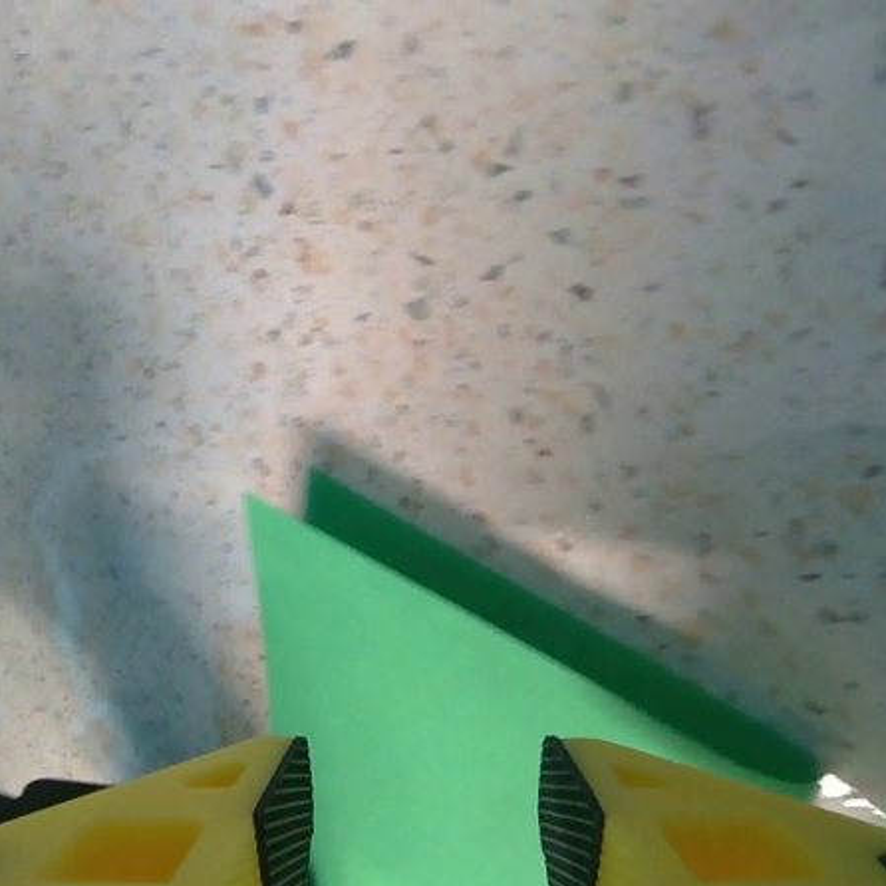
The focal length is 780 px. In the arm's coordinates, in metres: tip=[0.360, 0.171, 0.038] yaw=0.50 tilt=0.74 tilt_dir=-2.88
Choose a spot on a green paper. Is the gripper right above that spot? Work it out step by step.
Green paper: at (426, 710)
Spot straight below the gripper: (564, 671)
Offset right in the image ≈ -0.027 m
Offset up in the image ≈ -0.018 m
Image right, in the arm's axes = (cos(yaw), sin(yaw)) = (cos(0.50), sin(0.50)) = (0.878, 0.479)
Image up, in the arm's axes = (-sin(yaw), cos(yaw)) = (-0.479, 0.878)
Move = offset right · image right + offset up · image up = -0.027 · (0.878, 0.479) + (-0.018) · (-0.479, 0.878) = (-0.015, -0.029) m
Goal = tip + move = (0.360, 0.171) + (-0.015, -0.029) = (0.345, 0.142) m
Length of the move = √((-0.015)² + (-0.029)²) = 0.033 m
Lined up (within 0.02 m)? 0.033 ≥ 0.02, so no
